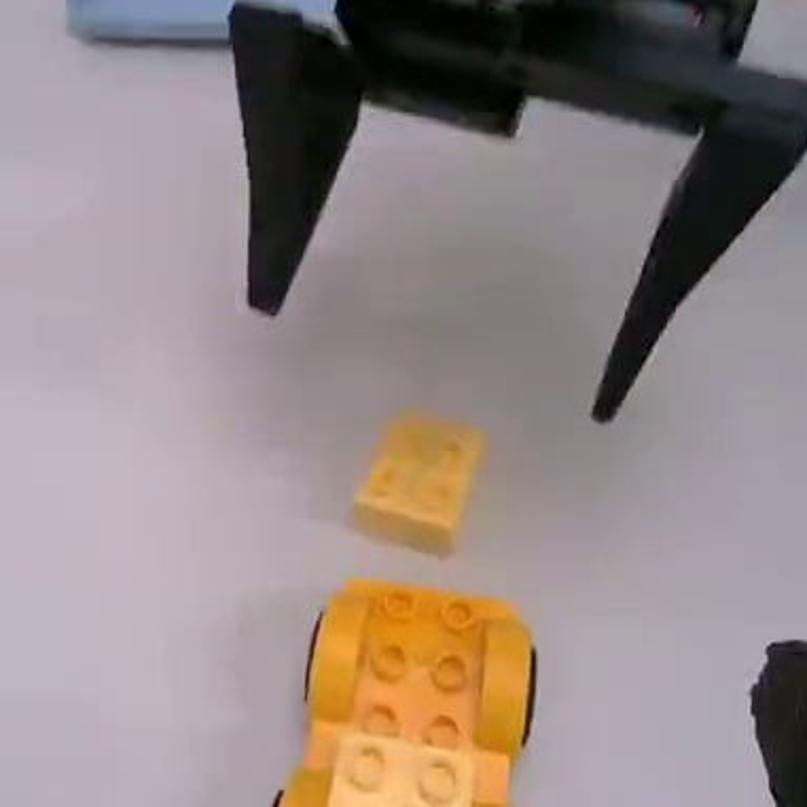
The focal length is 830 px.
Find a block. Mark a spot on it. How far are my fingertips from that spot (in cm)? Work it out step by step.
Where the fingertips would meet: at (359, 691), depth ≈ 9.5 cm
Block: at (414, 494), depth ≈ 25.6 cm
Ahead = object depth − fingertip depth = 25.6 − 9.5 = 16.1 cm
Right of the fingertips ≈ 1.8 cm
Down from the fingertips ≈ -0.3 cm
Straight-line distance = √(ahead² + right² + down²) = √(16.1² + 1.8² + (-0.3)²) = 16.2 cm
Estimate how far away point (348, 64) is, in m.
0.23
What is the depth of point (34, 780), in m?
0.22
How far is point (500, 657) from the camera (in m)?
0.21
